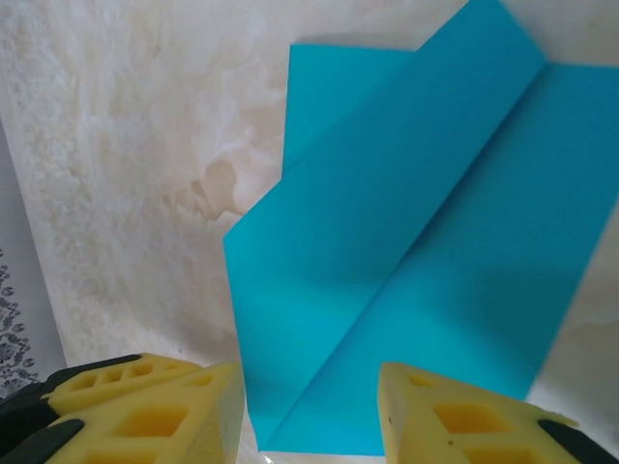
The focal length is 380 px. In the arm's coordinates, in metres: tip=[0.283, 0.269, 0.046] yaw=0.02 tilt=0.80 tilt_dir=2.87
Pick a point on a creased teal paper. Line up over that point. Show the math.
Creased teal paper: at (364, 192)
Spot straight below the gripper: (396, 326)
Error right in the image ≈ -0.008 m
Error up in the image ≈ 0.042 m
Image right, in the arm's axes = (cos(yaw), sin(yaw)) = (cos(0.02), sin(0.02)) = (1.000, 0.020)
Image up, in the arm's axes = (-sin(yaw), cos(yaw)) = (-0.020, 1.000)
Move = error right × image right + error up × image up = -0.008 × (1.000, 0.020) + 0.042 × (-0.020, 1.000) = (-0.009, 0.042) m
Target = tip + move = (0.283, 0.269) + (-0.009, 0.042) = (0.274, 0.311) m
Distance to move = √((-0.009)² + 0.042²) = 0.043 m
Already lined up (within 0.02 m)? 0.043 ≥ 0.02, so no
